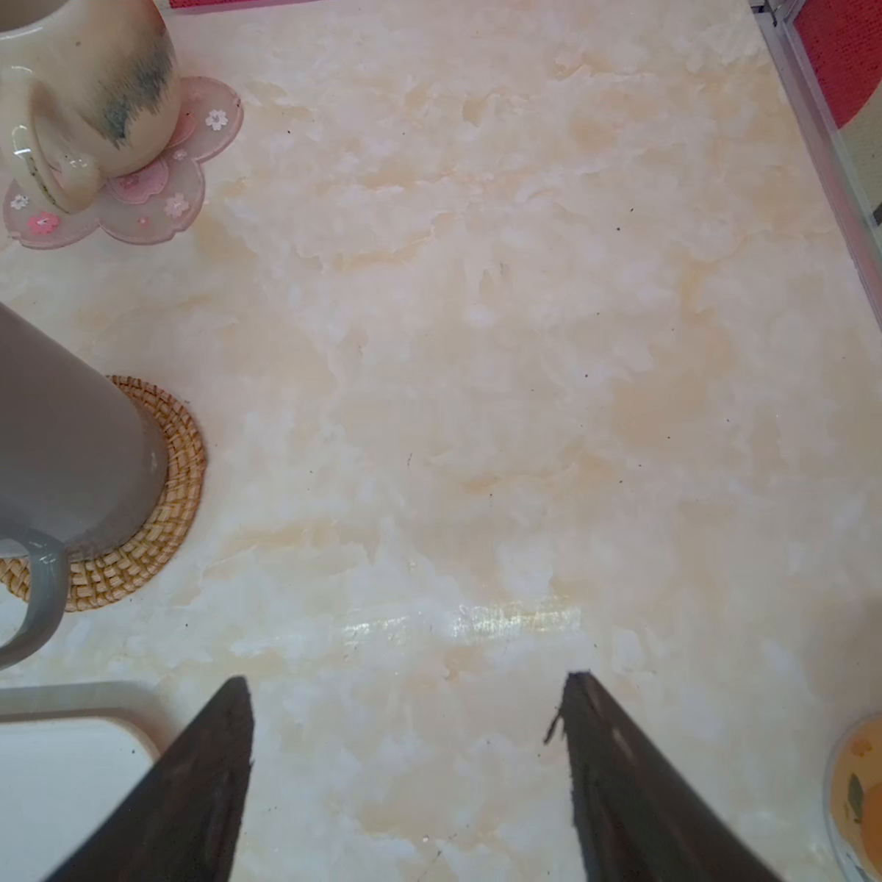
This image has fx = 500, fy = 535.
Only counting the approach direction, the golden woven rattan coaster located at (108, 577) is forward of the fingertip plane by 11.2 cm.
The side-to-side move that centers the gripper on the golden woven rattan coaster is 13.4 cm left.
